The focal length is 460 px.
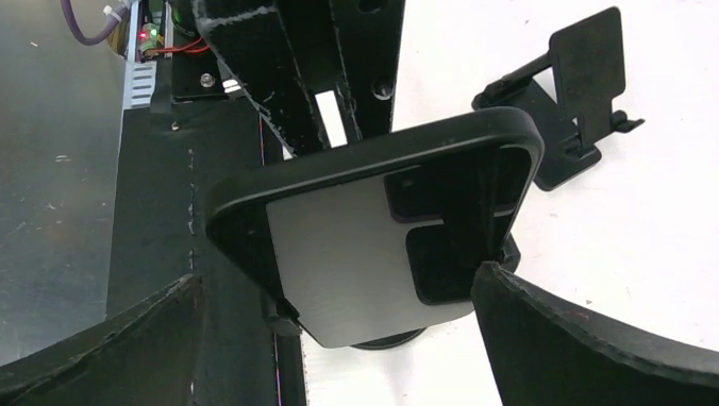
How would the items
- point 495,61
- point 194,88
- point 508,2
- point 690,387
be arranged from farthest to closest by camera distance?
1. point 508,2
2. point 495,61
3. point 194,88
4. point 690,387

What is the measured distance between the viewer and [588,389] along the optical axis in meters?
0.088

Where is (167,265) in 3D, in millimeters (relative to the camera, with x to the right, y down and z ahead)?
(-152, 49, 356)

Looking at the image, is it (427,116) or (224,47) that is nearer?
(224,47)

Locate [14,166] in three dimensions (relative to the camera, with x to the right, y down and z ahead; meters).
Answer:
(-0.302, -0.032, 0.388)

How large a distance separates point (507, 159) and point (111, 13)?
507mm

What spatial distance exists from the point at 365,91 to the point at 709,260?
39.0 cm

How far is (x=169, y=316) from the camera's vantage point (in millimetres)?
108

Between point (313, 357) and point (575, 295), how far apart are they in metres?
0.216

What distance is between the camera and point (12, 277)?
13.58 inches

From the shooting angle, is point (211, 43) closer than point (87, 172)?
Yes

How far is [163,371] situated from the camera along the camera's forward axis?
0.335 feet

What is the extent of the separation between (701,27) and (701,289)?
31.2cm

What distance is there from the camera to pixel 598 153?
16.91 inches

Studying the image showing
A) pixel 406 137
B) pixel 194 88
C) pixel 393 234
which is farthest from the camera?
pixel 194 88

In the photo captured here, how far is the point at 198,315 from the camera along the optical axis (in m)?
0.136

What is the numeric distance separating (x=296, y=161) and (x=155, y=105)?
0.377m

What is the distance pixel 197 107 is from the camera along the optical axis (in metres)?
0.424

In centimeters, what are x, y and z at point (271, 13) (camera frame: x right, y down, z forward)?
(-2.4, -5.1, 12.4)

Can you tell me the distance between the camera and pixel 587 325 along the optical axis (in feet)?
0.327

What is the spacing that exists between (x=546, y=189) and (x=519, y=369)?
32.6 centimetres

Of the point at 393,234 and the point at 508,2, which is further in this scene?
the point at 508,2

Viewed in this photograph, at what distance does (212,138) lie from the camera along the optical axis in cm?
41.1
